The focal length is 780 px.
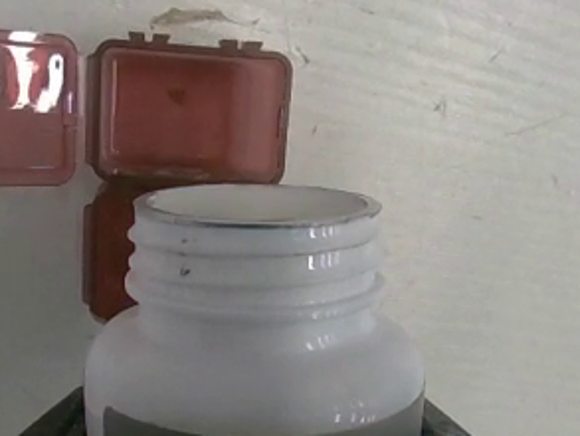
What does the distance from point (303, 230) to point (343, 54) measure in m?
0.090

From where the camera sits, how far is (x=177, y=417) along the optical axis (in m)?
0.094

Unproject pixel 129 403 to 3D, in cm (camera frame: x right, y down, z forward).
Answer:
(-2.1, 2.4, 9.8)

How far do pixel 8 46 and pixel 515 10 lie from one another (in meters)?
0.111

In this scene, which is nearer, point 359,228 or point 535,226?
point 359,228

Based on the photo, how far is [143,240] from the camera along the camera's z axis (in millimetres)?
103

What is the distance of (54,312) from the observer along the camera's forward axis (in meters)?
0.177

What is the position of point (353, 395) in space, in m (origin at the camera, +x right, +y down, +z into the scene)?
(0.008, 0.022, 0.097)

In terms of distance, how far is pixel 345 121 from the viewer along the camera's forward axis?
0.596ft

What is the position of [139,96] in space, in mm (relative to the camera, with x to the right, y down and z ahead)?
(-29, -23, 152)

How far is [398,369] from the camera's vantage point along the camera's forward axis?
0.104 meters

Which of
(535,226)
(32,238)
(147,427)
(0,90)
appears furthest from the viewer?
(535,226)

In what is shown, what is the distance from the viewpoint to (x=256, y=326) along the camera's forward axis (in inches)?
3.83

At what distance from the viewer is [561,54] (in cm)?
18.8

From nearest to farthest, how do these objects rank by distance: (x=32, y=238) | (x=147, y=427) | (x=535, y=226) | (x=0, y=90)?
1. (x=147, y=427)
2. (x=0, y=90)
3. (x=32, y=238)
4. (x=535, y=226)

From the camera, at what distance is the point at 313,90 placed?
17.9 centimetres

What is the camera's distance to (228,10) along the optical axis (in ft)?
0.564

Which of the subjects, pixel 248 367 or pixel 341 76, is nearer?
pixel 248 367

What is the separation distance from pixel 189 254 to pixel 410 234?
0.102 meters

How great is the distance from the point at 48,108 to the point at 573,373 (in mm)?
149

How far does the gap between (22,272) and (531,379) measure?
0.132 meters

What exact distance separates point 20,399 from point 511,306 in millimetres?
124
